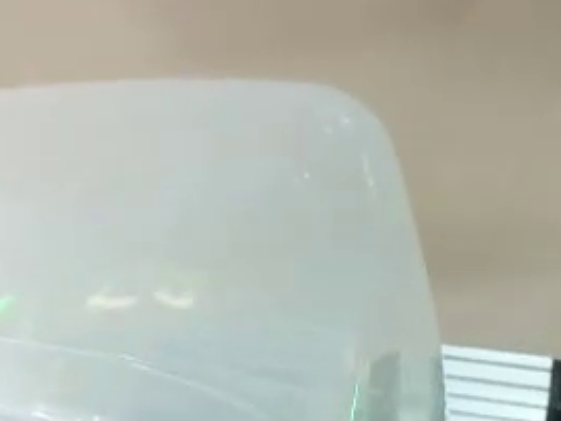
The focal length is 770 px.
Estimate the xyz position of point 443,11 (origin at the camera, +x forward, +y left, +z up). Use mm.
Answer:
(291, -62, 79)

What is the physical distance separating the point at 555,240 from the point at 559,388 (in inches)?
10.78

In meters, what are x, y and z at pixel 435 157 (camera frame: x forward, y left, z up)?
(0.342, -0.069, 0.025)

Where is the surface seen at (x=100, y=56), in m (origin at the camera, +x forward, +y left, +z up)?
(0.362, 0.087, 0.076)

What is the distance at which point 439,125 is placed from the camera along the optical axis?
12.95 inches

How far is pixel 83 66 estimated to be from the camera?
1.211ft

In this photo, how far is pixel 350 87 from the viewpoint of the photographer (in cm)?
33.2

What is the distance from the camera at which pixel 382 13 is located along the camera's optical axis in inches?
11.87

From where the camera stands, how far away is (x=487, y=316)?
0.404m

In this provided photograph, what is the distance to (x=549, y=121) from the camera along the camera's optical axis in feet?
1.013

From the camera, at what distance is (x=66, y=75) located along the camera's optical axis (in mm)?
377

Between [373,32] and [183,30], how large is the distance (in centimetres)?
8.6

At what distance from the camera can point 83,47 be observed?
361mm

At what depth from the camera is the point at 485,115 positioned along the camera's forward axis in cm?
31.7
